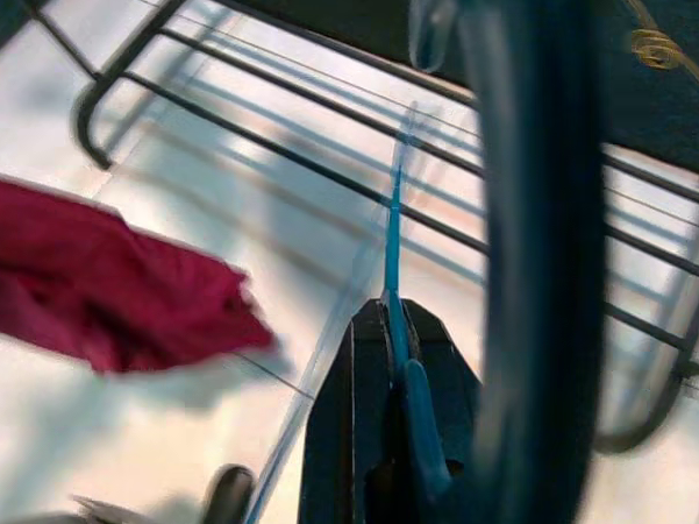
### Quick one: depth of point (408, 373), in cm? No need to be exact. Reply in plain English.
The estimated depth of point (408, 373) from the camera is 7 cm.

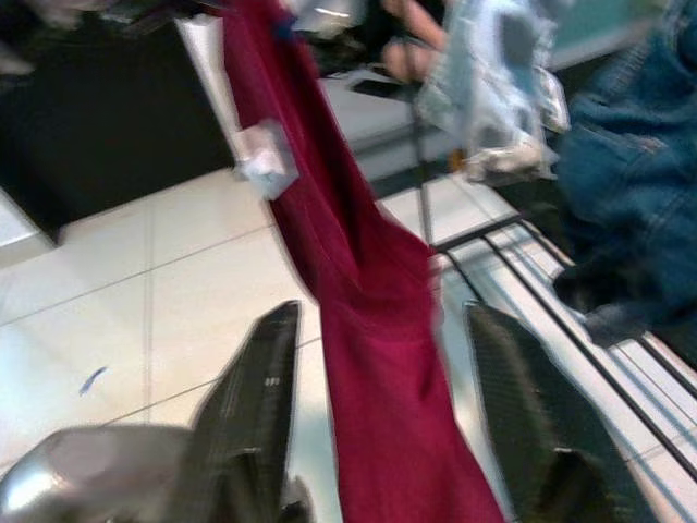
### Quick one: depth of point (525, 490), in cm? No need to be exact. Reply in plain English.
The estimated depth of point (525, 490) from the camera is 7 cm.

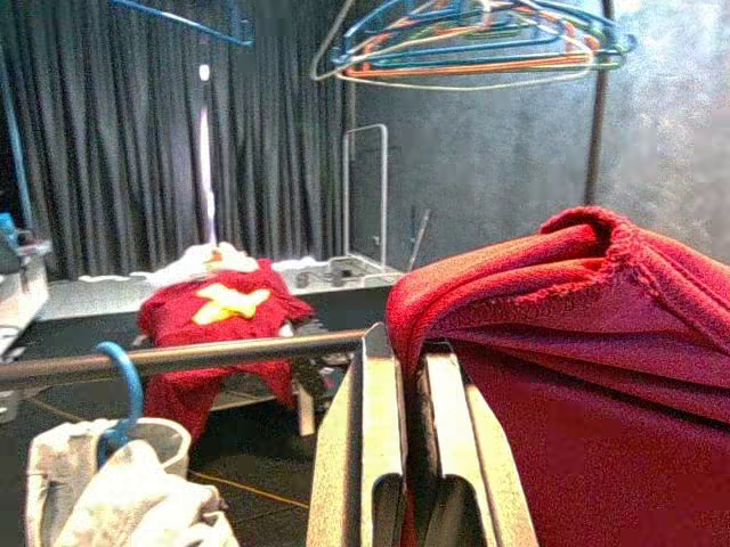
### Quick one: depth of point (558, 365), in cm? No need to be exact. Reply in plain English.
The estimated depth of point (558, 365) from the camera is 10 cm.

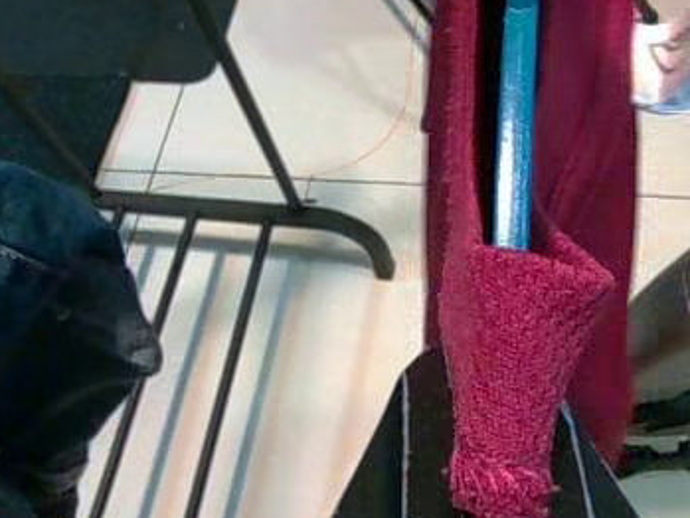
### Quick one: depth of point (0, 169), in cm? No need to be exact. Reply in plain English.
The estimated depth of point (0, 169) from the camera is 32 cm.

